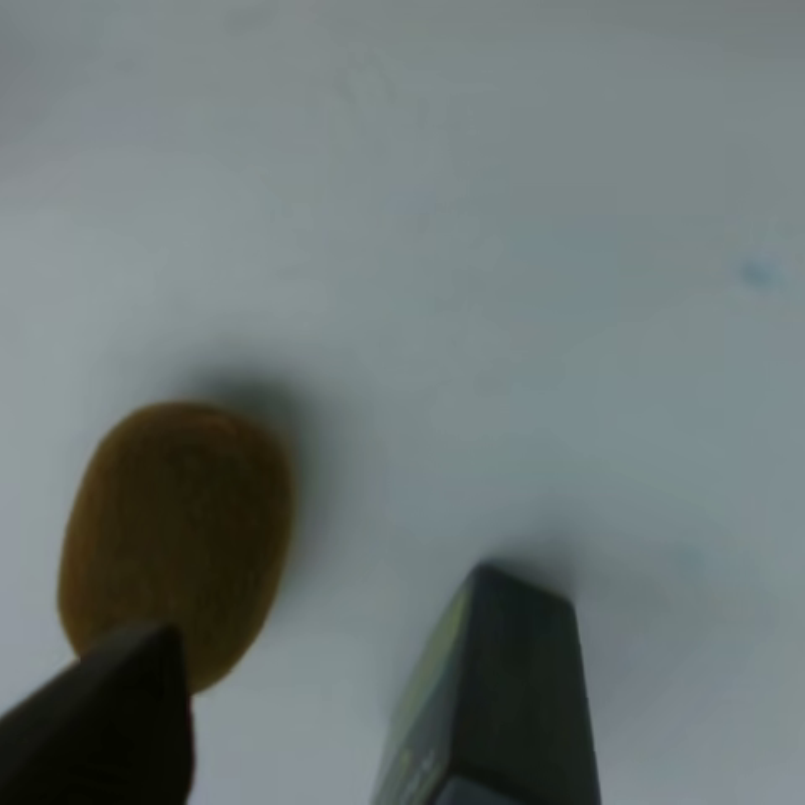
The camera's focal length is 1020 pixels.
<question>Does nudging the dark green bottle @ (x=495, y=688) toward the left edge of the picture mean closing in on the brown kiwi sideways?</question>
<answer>Yes</answer>
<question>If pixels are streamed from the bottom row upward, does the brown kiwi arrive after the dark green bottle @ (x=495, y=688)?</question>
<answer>Yes</answer>
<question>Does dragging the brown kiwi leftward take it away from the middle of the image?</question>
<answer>Yes</answer>
